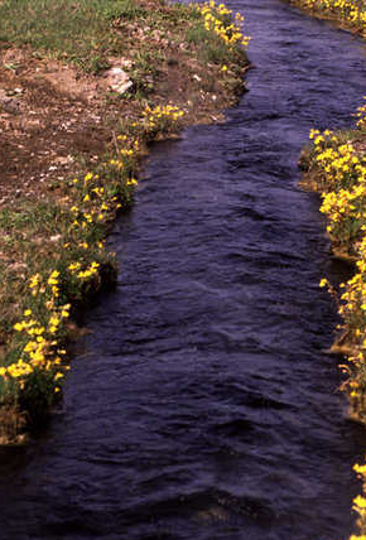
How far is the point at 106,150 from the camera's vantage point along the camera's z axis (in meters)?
14.6

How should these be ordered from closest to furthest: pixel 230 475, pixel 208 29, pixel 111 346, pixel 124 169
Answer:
pixel 230 475
pixel 111 346
pixel 124 169
pixel 208 29

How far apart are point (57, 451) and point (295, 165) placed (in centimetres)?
799

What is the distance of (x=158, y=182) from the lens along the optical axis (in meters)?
14.6

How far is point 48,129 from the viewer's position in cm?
1488

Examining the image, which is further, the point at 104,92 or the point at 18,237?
the point at 104,92

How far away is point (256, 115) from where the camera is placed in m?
17.3

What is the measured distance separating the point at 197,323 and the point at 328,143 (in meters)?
5.73

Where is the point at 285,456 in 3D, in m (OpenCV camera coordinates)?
(0.99, 1.79, 8.83)

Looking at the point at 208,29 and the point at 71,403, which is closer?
the point at 71,403

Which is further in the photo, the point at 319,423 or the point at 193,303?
the point at 193,303

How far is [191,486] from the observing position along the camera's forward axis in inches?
329

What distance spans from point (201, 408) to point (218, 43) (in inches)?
455

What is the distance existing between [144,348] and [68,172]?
4.23m

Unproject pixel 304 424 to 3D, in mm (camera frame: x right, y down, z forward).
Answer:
(1236, 1571, 9347)

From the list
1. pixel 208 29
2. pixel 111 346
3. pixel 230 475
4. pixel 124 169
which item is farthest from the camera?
pixel 208 29

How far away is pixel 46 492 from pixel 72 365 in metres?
2.10

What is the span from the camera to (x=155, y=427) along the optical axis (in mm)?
9164

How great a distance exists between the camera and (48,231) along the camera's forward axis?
12.1m

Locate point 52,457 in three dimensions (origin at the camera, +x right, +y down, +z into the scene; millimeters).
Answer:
(-1262, 1810, 8814)

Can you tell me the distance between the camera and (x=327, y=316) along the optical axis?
37.2 feet

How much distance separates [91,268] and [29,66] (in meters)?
7.11

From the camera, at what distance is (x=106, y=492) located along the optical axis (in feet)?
27.2
